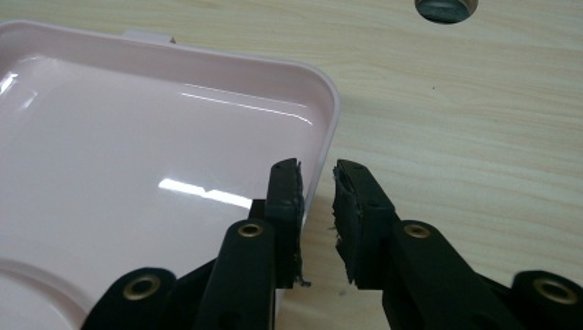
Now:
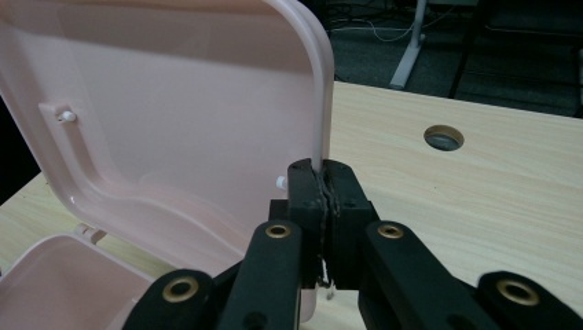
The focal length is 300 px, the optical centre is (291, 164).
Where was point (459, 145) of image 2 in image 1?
[470, 11]
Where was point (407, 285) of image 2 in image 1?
on the gripper
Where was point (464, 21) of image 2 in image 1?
out of view
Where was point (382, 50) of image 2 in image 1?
out of view
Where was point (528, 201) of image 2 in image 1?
[577, 92]
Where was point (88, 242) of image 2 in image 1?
out of view
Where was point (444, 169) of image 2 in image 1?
[447, 56]
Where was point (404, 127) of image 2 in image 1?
out of view
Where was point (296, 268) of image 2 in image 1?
on the gripper
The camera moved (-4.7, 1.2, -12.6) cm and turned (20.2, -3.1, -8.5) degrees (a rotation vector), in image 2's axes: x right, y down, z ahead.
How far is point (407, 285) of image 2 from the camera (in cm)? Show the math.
Match in image 1: it moves with the camera, so can't triangulate
Depth ~ 5.4 cm
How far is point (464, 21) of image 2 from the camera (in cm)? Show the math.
Match in image 1: out of view, so can't triangulate
Depth ~ 172.4 cm
